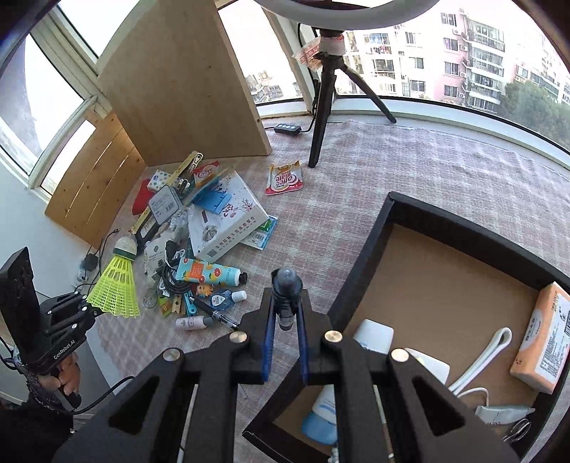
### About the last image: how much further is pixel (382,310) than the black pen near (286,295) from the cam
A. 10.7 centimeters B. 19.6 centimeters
A

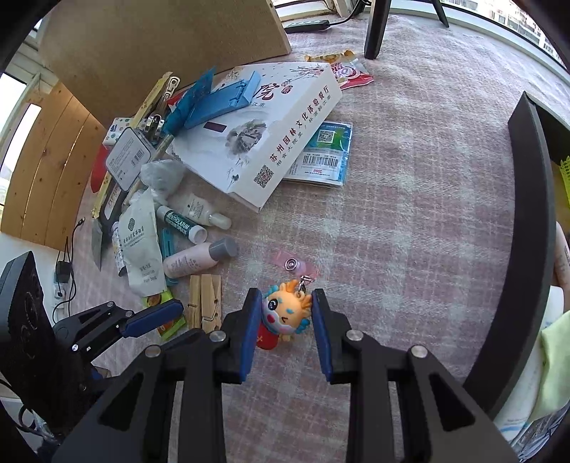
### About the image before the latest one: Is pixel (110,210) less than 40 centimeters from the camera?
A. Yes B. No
B

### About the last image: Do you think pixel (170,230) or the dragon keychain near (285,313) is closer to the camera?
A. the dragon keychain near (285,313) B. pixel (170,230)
A

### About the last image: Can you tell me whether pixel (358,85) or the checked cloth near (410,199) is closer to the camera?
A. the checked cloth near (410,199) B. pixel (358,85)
A

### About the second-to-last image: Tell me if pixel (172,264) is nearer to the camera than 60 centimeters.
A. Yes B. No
A

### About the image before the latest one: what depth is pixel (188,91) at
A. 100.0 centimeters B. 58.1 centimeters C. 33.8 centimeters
C

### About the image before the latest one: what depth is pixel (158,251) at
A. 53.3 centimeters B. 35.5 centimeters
B

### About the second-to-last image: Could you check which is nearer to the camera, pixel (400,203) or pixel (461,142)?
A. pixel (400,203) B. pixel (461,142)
A

